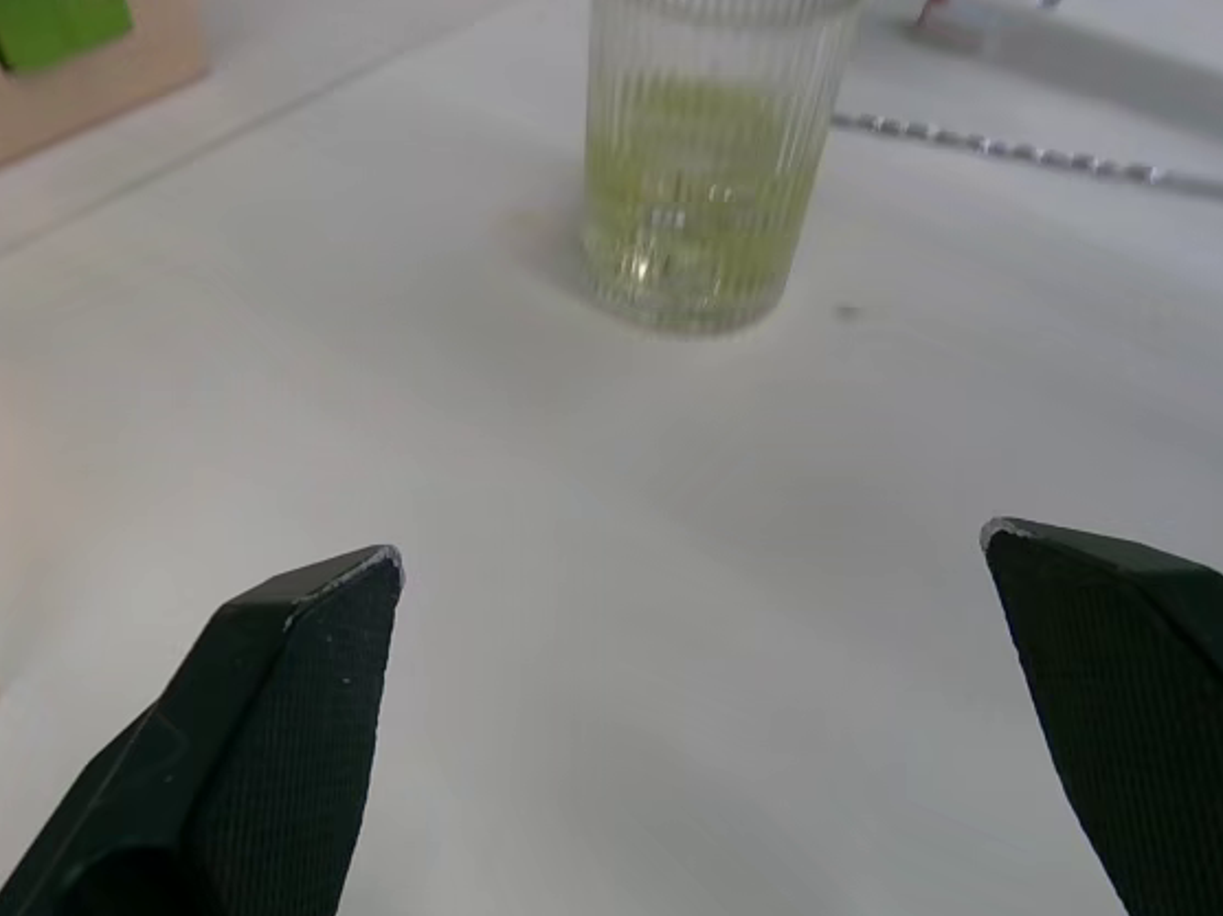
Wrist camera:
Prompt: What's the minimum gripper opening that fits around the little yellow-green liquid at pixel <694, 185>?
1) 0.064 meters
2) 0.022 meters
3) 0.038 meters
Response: 1) 0.064 meters

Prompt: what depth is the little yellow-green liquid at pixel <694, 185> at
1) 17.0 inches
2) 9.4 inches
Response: 2) 9.4 inches

